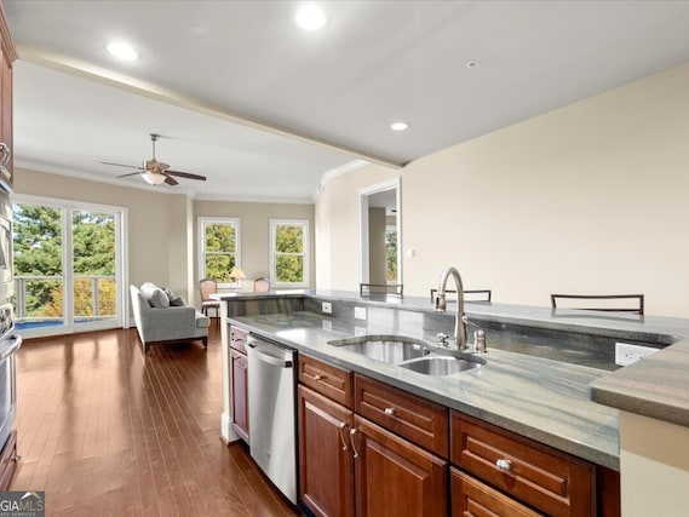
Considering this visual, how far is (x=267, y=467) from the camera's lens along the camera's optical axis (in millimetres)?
2080

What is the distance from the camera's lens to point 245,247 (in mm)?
8600

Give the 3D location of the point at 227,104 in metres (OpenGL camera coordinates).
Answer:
(-1.03, 1.36, -3.30)

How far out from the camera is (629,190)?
3036 mm

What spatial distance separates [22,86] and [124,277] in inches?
170

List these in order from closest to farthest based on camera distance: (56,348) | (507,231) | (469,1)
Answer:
(469,1), (507,231), (56,348)

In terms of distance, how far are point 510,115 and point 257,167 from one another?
4.01 m

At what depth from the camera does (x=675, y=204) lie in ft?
9.18

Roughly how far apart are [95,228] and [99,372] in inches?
137

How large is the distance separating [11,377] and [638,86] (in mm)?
4841

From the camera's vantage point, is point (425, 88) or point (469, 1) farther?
point (425, 88)

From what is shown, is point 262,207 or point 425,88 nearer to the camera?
point 425,88

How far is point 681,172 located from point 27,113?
5.96 m

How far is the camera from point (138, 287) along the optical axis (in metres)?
7.13

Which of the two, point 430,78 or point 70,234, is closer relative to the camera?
point 430,78

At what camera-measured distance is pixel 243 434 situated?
241cm

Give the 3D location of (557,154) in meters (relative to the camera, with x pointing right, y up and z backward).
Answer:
(2.05, 1.00, -3.51)

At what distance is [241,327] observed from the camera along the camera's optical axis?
7.90ft

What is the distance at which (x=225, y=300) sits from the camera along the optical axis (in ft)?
8.86

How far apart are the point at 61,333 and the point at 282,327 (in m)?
5.89

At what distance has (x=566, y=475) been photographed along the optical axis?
31.5 inches

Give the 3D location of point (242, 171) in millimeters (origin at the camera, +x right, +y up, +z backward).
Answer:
(-1737, 1495, -6404)

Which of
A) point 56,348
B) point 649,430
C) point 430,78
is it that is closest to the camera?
point 649,430
